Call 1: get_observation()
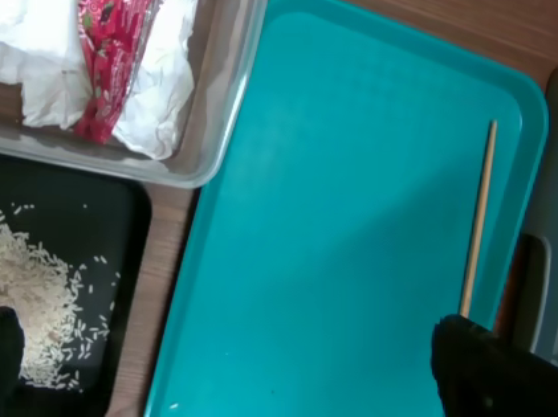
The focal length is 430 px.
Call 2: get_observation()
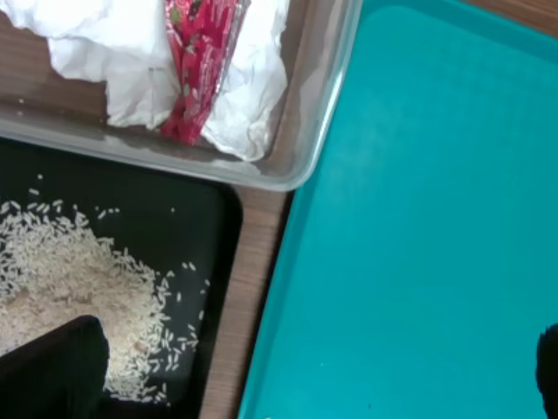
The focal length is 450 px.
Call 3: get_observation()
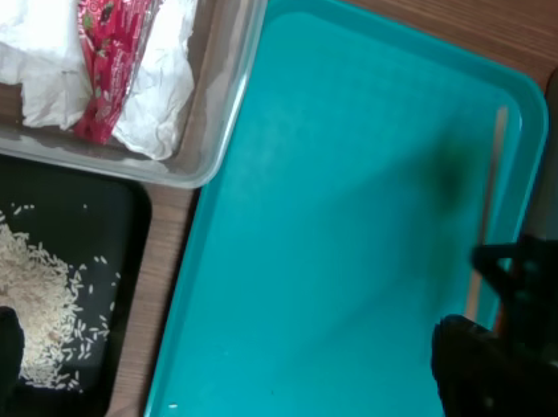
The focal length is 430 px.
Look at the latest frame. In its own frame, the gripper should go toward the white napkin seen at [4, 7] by 0.151m to the left and 0.050m up.
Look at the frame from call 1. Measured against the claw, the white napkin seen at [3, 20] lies left.
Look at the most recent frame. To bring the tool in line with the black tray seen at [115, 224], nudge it left.
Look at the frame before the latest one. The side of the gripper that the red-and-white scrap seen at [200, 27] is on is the left.
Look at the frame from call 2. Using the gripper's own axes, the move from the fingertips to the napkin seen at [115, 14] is 0.134m to the left, 0.042m up and 0.237m forward.
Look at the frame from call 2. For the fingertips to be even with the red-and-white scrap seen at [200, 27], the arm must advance 0.228m.
